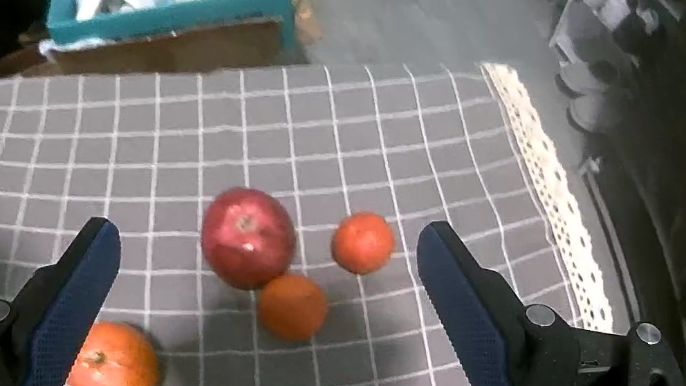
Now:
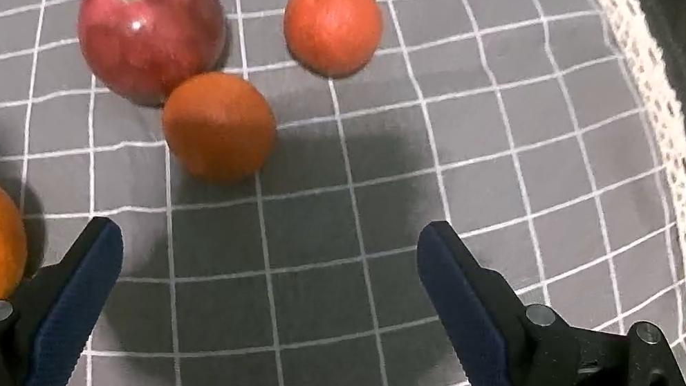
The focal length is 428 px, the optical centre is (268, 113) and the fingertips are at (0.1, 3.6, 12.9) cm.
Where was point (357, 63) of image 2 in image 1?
[377, 266]
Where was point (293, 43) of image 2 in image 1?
[338, 255]
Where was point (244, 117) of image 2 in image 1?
[307, 301]
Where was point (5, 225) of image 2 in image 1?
[148, 361]
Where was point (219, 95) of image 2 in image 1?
[293, 288]
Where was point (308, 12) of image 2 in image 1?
[350, 239]
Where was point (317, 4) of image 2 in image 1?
[356, 234]
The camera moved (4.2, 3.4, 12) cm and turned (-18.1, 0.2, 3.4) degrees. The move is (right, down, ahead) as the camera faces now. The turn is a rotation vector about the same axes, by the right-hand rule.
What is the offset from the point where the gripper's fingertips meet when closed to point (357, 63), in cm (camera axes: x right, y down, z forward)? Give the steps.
Same point in image 1: (377, 266)
Lens distortion: too large to triangulate
Estimated depth ~ 18.6 cm
Right of the camera = (x - centre x) * depth / focal length = (357 - 268) * 18.6 / 428 = 3.9 cm
Down from the camera = (y - centre y) * depth / focal length = (63 - 113) * 18.6 / 428 = -2.2 cm
From the fingertips = (right, down, depth) - fingertips = (3.9, -2.2, 18.6) - (0.1, 3.6, 12.9) = (3.8, -5.8, 5.7) cm
Between the fingers? no
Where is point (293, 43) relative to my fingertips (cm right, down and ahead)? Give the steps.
Same point in image 1: (338, 255)
Lens distortion: too large to triangulate
Estimated depth ~ 18.8 cm
Right of the camera = (x - centre x) * depth / focal length = (293 - 268) * 18.8 / 428 = 1.1 cm
Down from the camera = (y - centre y) * depth / focal length = (43 - 113) * 18.8 / 428 = -3.1 cm
From the fingertips = (right, down, depth) - fingertips = (1.1, -3.1, 18.8) - (0.1, 3.6, 12.9) = (1.0, -6.7, 5.9) cm
Between the fingers? no
